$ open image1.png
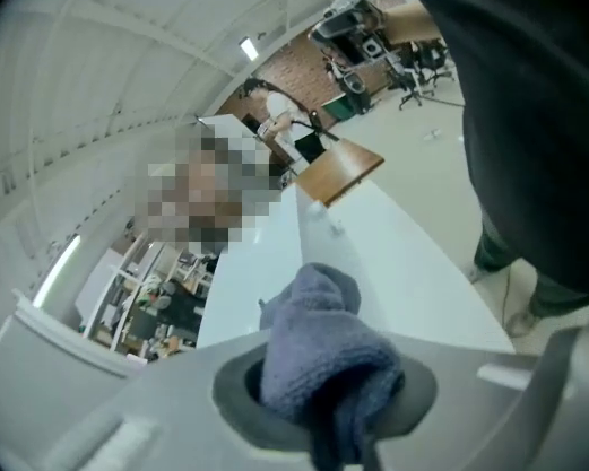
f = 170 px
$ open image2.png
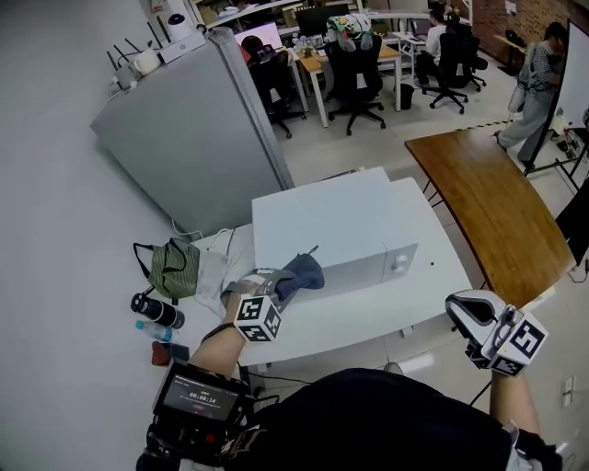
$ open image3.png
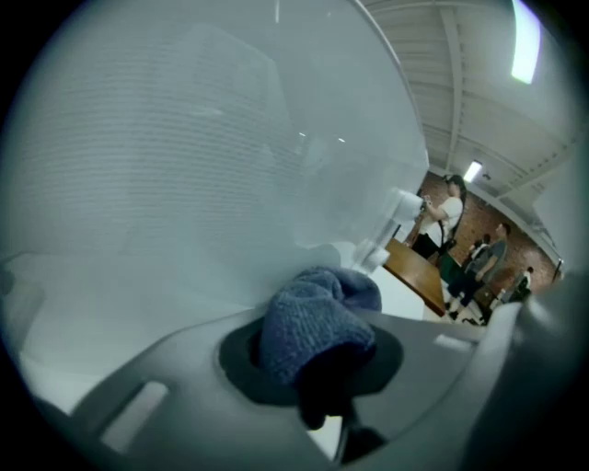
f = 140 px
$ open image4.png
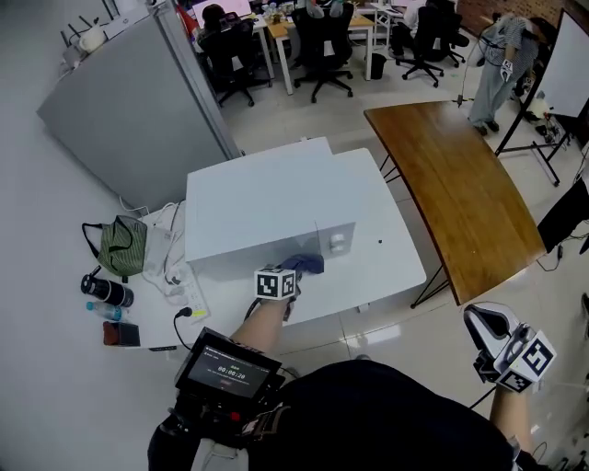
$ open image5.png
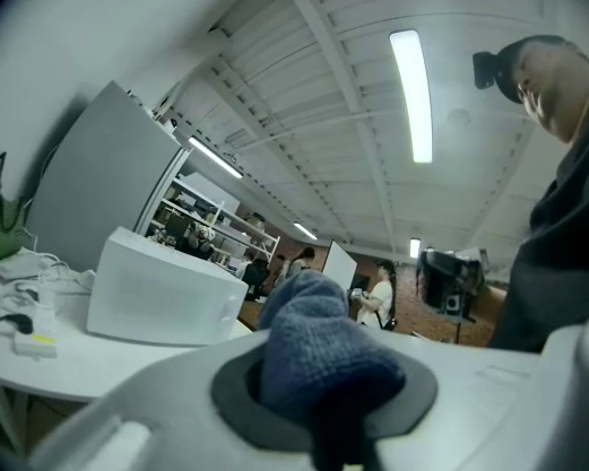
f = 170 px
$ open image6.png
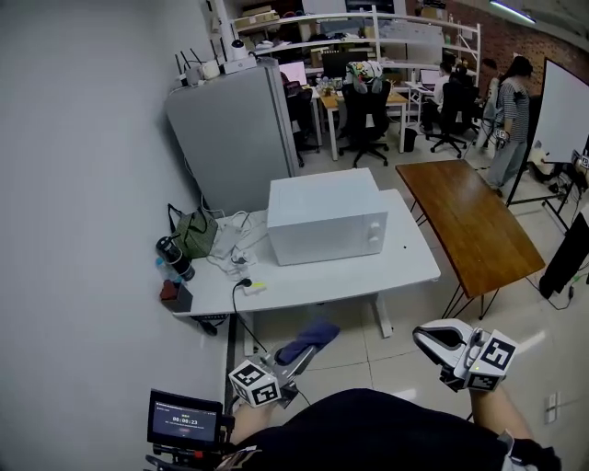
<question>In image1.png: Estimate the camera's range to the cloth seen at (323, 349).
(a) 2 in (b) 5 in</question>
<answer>(a)</answer>
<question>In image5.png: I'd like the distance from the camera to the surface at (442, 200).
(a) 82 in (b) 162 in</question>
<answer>(a)</answer>
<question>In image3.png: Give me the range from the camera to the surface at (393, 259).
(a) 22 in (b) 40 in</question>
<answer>(a)</answer>
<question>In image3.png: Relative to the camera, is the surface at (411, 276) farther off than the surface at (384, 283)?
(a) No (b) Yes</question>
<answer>(b)</answer>
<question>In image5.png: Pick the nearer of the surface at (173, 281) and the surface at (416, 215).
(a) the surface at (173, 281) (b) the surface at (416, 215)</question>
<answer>(a)</answer>
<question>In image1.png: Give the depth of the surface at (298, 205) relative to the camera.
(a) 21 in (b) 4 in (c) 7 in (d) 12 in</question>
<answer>(d)</answer>
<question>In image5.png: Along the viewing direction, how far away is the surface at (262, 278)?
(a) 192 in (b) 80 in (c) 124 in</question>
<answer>(c)</answer>
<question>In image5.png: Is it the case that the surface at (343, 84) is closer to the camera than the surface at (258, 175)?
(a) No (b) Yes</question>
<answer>(b)</answer>
